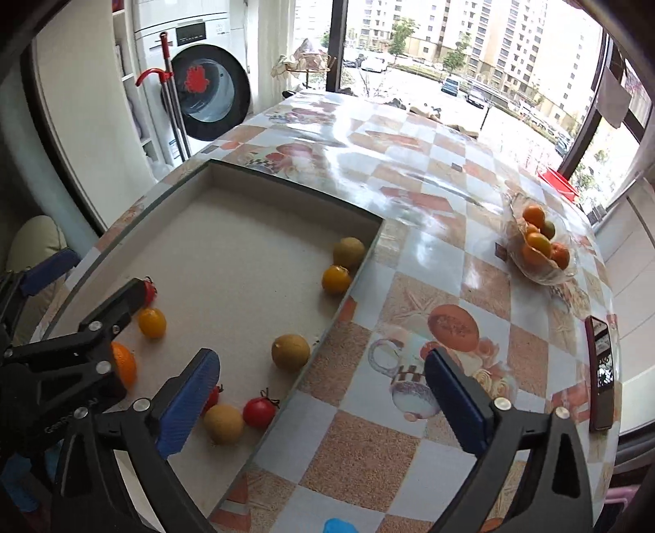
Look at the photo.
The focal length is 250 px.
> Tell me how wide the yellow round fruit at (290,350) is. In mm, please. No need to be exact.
24
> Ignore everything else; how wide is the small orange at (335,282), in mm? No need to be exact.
21
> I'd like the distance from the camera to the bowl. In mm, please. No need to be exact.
210
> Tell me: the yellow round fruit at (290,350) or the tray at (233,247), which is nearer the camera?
yellow round fruit
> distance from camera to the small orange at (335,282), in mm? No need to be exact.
190
